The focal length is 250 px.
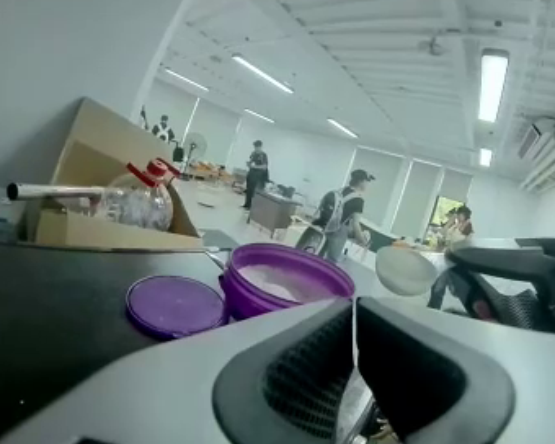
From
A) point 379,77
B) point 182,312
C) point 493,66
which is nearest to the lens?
point 182,312

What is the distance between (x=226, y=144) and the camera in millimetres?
5106

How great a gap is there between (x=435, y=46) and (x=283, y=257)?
1800 mm

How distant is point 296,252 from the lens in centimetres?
39.6

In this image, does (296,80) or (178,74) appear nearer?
(296,80)

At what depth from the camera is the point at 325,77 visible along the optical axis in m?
3.197

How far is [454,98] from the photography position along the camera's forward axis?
2.267 metres

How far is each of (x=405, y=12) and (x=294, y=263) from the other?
2.159 meters

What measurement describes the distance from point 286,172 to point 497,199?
4.037 metres

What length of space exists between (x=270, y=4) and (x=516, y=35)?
85.73 inches

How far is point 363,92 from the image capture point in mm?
3189

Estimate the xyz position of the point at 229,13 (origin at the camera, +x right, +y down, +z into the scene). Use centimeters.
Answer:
(-71.0, -232.7, 232.8)

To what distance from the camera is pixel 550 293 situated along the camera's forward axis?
0.110 meters

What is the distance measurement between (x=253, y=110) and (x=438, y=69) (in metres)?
3.570

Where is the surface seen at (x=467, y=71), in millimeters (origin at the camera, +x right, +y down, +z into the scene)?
(1546, -1266, 1411)

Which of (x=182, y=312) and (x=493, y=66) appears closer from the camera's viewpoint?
(x=182, y=312)

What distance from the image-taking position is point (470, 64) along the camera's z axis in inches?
55.13

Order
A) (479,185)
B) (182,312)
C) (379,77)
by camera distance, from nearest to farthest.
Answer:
(182,312)
(379,77)
(479,185)

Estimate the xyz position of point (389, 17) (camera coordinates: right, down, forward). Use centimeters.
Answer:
(83.6, -171.2, 147.4)

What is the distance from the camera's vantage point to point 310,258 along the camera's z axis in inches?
15.35

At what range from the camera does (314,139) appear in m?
4.574

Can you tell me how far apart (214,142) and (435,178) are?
4401 millimetres

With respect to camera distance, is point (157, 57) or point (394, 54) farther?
point (394, 54)
